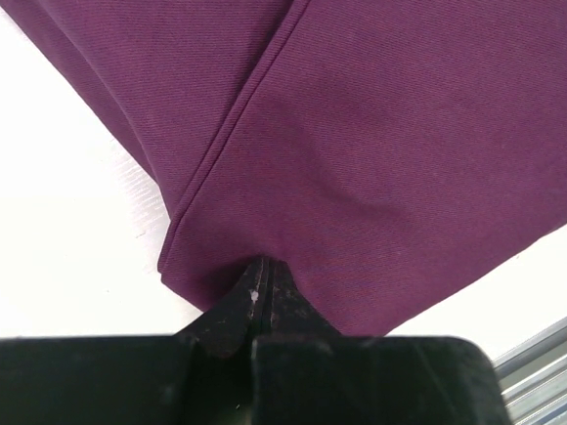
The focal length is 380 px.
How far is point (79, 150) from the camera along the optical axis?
165 mm

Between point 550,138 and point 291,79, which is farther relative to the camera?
point 550,138

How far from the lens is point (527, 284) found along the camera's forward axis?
0.262 meters

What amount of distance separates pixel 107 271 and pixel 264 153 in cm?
10.2

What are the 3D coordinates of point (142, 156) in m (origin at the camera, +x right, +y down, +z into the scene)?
(-0.059, -0.023, 0.161)

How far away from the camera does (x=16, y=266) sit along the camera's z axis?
174 millimetres

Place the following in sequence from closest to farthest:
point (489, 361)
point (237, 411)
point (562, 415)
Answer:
point (489, 361) → point (237, 411) → point (562, 415)

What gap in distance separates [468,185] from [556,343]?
8.54 inches

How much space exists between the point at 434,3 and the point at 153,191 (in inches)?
5.42

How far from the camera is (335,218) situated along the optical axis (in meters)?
0.161

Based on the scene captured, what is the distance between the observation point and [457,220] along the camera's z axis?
17.0 centimetres

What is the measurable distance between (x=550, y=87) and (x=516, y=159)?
0.032m

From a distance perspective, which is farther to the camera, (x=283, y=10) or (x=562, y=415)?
(x=562, y=415)

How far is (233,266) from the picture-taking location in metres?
0.159

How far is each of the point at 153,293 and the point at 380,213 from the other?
120 millimetres

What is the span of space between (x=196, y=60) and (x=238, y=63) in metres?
0.014

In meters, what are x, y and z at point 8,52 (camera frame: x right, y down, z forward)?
(-0.106, -0.061, 0.148)

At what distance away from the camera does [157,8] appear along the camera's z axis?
124 mm

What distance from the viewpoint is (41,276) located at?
179 mm

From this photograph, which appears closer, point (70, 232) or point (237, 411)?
point (237, 411)

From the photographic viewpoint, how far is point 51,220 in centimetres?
17.1

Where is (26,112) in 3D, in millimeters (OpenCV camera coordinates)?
(-104, -40, 155)

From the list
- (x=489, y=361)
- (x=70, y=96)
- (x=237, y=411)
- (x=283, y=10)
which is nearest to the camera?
(x=489, y=361)
